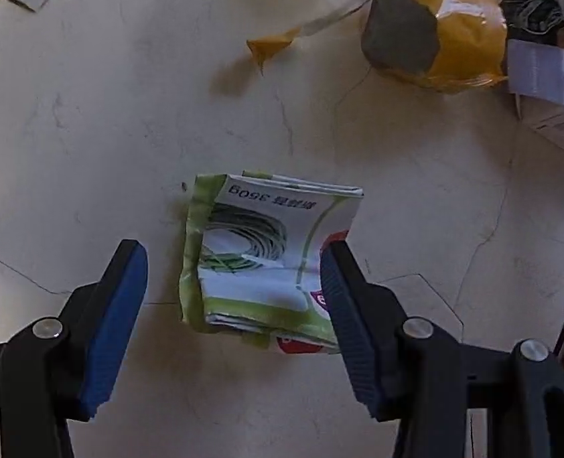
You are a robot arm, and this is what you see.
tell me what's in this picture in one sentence a folded green and white packet lies on a pale cracked surface between two black gripper fingers, with a yellow and grey object and some other clutter near the top.
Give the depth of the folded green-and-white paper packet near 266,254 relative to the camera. 137mm
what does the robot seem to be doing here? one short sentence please it seems to be lining up its open gripper to pick up a folded green and white packet.
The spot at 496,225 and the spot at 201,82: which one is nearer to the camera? The spot at 201,82
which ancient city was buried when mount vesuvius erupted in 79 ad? pompeii, along with herculaneum
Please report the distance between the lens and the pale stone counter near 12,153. 132mm
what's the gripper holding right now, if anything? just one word nothing
